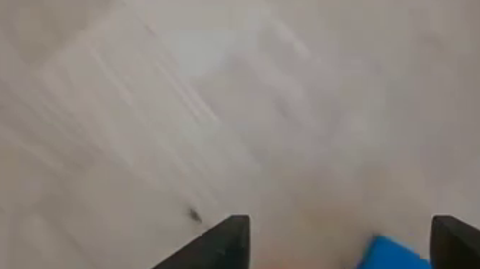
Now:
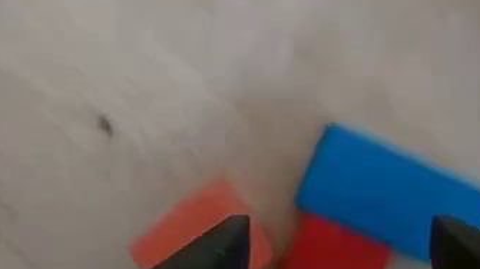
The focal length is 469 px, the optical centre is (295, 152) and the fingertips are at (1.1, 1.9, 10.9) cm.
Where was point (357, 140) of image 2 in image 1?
[399, 250]
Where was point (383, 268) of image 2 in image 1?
out of view
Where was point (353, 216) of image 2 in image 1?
out of view
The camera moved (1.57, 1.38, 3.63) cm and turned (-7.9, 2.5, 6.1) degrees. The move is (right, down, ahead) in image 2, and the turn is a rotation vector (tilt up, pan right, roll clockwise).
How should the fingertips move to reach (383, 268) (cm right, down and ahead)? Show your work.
Match in image 1: out of view, so can't triangulate
Depth ≈ 14.9 cm
Right of the camera = (x - centre x) * depth / focal length = (383 - 295) * 14.9 / 469 = 2.8 cm
Down from the camera = (y - centre y) * depth / focal length = (268 - 152) * 14.9 / 469 = 3.7 cm
From the fingertips = (right, down, depth) - fingertips = (2.8, 3.7, 14.9) - (1.1, 1.9, 10.9) = (1.7, 1.8, 4.0) cm
Between the fingers? no
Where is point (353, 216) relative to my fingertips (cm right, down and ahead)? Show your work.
Match in image 1: out of view, so can't triangulate
Depth ≈ 14.8 cm
Right of the camera = (x - centre x) * depth / focal length = (353 - 295) * 14.8 / 469 = 1.8 cm
Down from the camera = (y - centre y) * depth / focal length = (216 - 152) * 14.8 / 469 = 2.0 cm
From the fingertips = (right, down, depth) - fingertips = (1.8, 2.0, 14.8) - (1.1, 1.9, 10.9) = (0.7, 0.1, 3.9) cm
Between the fingers? no
